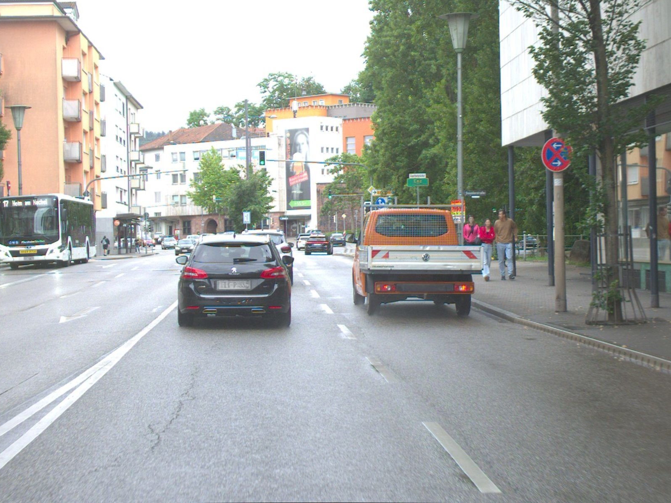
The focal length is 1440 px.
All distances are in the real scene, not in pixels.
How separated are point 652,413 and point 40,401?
5.49 meters

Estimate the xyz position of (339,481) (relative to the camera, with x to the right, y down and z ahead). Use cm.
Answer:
(2, 144, 903)

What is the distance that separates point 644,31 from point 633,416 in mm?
14413

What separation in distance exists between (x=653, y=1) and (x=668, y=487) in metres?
17.2

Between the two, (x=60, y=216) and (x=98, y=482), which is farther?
(x=60, y=216)

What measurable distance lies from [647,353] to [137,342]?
22.8 ft

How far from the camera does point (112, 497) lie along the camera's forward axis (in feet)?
27.8

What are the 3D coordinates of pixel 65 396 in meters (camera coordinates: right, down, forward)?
(-2.56, 1.37, 13.62)

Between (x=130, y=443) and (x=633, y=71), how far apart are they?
13.7 m

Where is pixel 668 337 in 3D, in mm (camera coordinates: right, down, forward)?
(4463, 1141, 19333)

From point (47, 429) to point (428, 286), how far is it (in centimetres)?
1510

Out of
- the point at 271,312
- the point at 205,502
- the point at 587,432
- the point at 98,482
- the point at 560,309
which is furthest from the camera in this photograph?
the point at 560,309

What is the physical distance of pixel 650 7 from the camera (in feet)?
81.8

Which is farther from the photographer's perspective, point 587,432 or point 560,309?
point 560,309

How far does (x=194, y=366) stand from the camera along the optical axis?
16299 millimetres

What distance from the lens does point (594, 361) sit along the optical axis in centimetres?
1729

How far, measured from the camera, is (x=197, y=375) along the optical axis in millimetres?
15490

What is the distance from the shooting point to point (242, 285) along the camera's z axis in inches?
840

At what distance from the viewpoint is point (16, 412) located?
12.4 m

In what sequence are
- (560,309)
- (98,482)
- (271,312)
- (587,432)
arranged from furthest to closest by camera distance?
1. (560,309)
2. (271,312)
3. (587,432)
4. (98,482)

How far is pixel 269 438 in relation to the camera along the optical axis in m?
10.9

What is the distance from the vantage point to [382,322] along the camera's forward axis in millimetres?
24354

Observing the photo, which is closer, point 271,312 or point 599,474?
point 599,474
